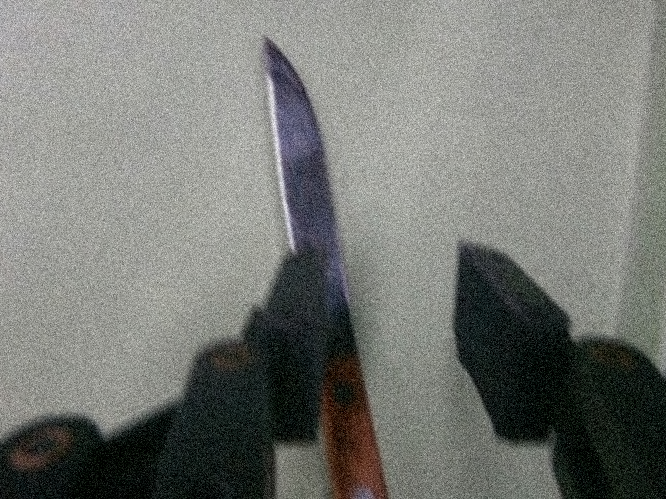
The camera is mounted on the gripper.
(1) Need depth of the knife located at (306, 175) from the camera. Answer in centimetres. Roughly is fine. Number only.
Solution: 15
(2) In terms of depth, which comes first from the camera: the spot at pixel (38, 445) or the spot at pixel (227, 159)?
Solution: spot at pixel (38, 445)
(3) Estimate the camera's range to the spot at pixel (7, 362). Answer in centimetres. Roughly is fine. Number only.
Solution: 14
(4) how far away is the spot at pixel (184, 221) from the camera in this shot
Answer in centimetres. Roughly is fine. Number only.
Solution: 15
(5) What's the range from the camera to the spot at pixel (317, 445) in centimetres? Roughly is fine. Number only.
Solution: 13
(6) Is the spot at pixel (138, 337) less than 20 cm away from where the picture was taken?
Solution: yes
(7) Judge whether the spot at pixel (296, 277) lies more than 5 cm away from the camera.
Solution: yes
